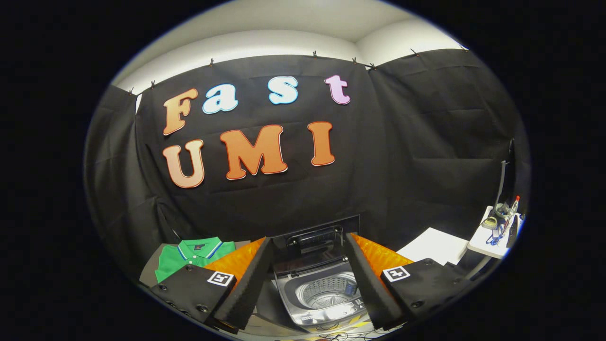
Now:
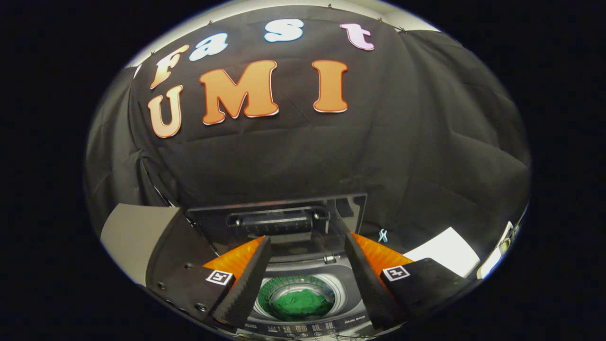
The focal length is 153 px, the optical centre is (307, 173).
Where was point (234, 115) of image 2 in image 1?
[253, 173]
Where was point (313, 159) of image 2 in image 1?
[315, 201]
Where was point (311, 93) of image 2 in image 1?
[309, 151]
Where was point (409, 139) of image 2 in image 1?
[382, 173]
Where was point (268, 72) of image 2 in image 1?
[277, 136]
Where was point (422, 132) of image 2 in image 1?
[392, 165]
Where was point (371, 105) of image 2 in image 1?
[351, 154]
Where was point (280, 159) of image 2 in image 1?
[291, 204]
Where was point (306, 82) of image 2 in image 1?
[304, 142]
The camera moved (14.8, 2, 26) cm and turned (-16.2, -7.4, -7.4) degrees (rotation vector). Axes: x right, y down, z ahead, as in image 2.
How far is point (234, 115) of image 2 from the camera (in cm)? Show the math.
In image 1: (253, 173)
Lens distortion: too large to triangulate
Depth: about 60.0 cm
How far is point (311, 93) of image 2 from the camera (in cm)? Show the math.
In image 1: (309, 151)
Lens distortion: too large to triangulate
Depth: about 62.5 cm
